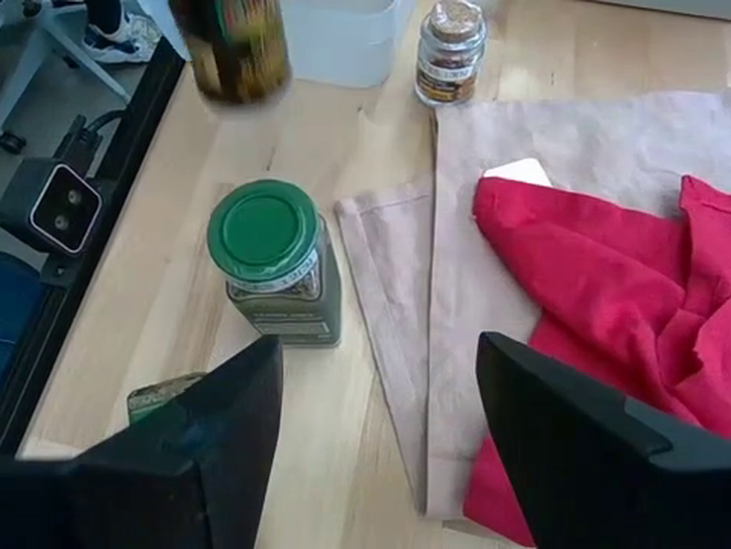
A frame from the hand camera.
The fingertips will meet the green-lidded jar near [268, 244] after a gripper-frame move of 0.035 m left, 0.000 m up and 0.085 m forward.
In the photo, the red cloth near [678, 298] is found to the right of the gripper.
The red cloth near [678, 298] lies ahead of the gripper tips, along the gripper axis, by 0.131 m.
